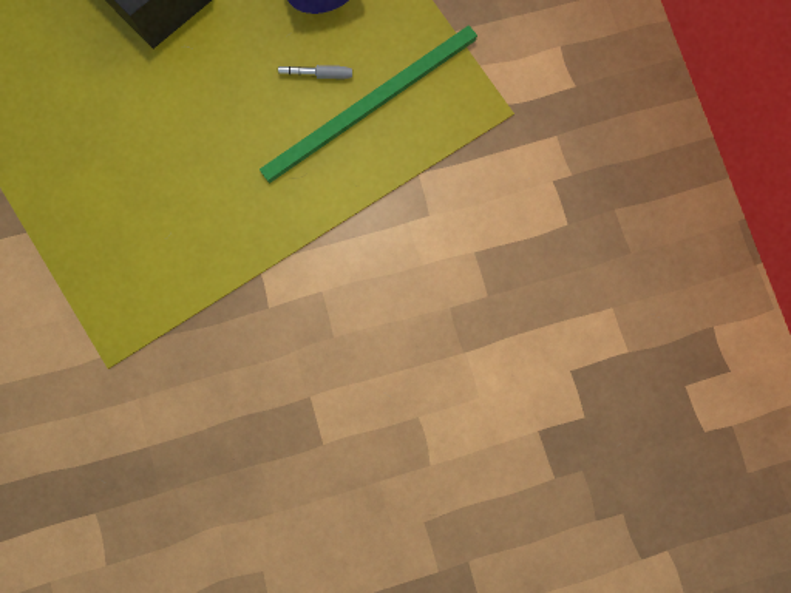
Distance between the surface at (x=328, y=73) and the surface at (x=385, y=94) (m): 0.047
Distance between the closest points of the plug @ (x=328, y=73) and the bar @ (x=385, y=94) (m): 0.020
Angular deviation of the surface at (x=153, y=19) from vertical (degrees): 0
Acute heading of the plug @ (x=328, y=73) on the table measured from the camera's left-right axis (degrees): 1
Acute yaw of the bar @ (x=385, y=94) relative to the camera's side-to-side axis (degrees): 37
